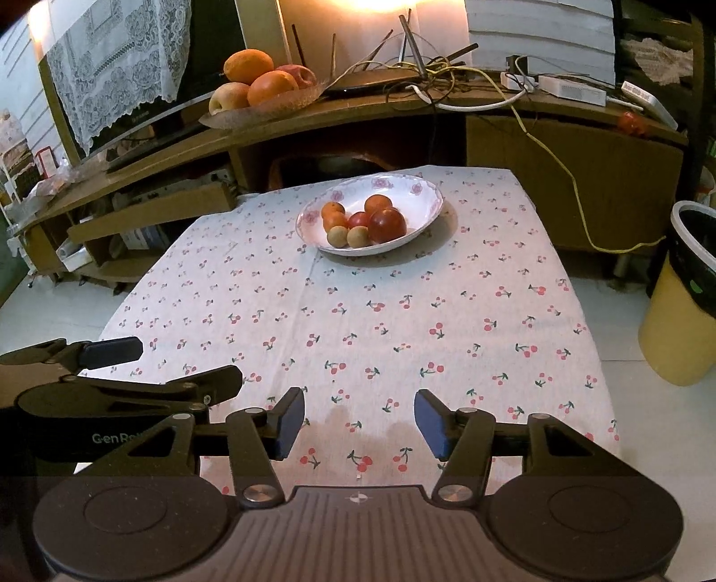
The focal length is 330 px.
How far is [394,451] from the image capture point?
0.21 meters

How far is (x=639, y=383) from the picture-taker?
453 mm

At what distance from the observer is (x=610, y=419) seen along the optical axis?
18.3cm

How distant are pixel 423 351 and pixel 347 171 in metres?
0.44

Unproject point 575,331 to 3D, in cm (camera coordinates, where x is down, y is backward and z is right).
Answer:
(1.5, -24.3, 18.4)

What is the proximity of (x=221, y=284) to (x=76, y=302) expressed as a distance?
118.2 cm

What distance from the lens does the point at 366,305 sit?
32.2cm

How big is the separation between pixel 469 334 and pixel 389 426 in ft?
0.34

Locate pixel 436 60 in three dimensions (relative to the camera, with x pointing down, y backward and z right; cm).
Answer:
(-53.5, -53.3, 15.8)

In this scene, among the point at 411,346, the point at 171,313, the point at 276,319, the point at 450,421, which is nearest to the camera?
the point at 450,421

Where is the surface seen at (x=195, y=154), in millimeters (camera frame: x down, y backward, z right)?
(-287, -489, -296)

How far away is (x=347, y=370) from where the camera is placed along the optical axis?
0.891 feet

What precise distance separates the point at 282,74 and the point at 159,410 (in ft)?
1.71

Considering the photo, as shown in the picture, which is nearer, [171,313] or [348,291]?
[348,291]

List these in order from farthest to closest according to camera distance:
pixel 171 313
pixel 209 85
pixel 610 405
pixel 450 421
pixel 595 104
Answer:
pixel 209 85, pixel 595 104, pixel 171 313, pixel 610 405, pixel 450 421

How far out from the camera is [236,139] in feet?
1.56

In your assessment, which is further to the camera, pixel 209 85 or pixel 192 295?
pixel 209 85

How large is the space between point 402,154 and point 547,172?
26.1 centimetres

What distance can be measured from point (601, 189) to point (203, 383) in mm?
621

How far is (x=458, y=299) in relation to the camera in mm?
301

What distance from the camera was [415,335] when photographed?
0.28 m

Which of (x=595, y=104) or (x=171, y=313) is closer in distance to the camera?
(x=171, y=313)

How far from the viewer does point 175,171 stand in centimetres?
61.3
